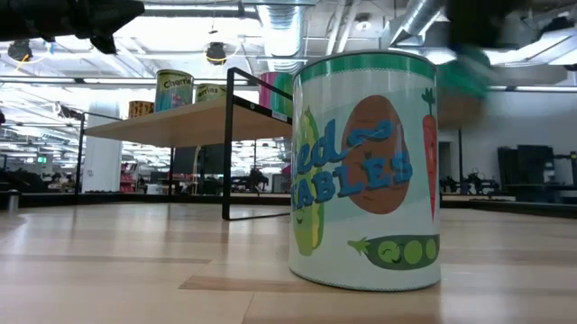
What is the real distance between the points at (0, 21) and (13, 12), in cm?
2.1
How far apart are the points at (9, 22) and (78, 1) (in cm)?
9.3
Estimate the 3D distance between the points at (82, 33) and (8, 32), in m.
0.085
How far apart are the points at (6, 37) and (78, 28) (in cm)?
8.9
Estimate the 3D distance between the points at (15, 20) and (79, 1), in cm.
8.6
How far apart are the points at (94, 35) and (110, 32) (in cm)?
2.9
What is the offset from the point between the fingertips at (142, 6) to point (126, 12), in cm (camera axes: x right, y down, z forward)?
-1.7, 1.5, -1.4
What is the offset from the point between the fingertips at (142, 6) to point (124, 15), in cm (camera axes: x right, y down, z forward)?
-2.0, 2.0, -1.3
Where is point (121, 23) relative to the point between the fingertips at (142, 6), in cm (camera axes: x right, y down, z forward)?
-3.3, 2.6, 0.1
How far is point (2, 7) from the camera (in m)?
0.384
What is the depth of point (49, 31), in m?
0.413
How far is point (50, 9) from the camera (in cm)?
39.6
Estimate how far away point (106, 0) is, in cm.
42.3
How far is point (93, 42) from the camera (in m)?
0.481
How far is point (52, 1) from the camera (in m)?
0.344
